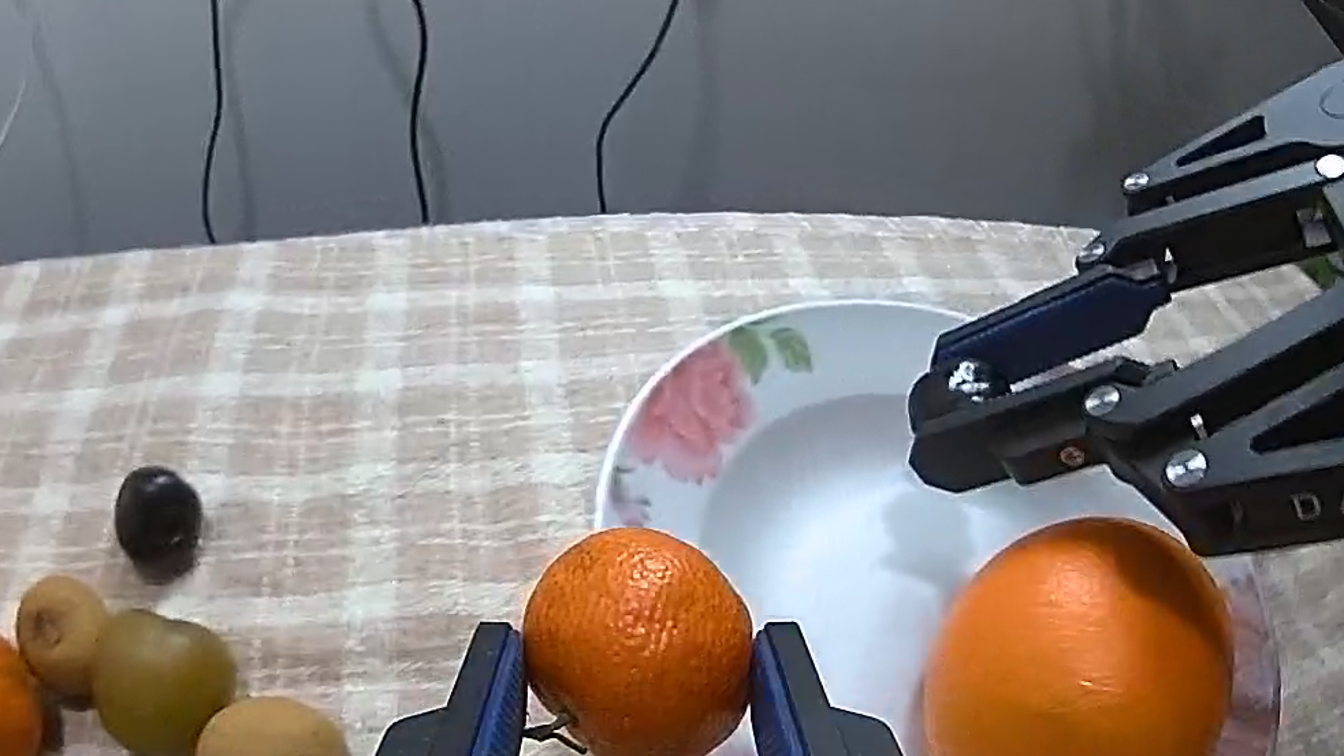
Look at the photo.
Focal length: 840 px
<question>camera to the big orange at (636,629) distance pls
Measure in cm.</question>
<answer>About 11.6cm</answer>
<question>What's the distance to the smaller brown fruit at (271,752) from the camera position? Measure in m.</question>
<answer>About 0.140m</answer>
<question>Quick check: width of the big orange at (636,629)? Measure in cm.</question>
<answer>About 3.7cm</answer>
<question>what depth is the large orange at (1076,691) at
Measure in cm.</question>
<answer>About 12.5cm</answer>
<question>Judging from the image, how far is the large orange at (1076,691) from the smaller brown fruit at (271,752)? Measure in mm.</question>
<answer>About 146mm</answer>
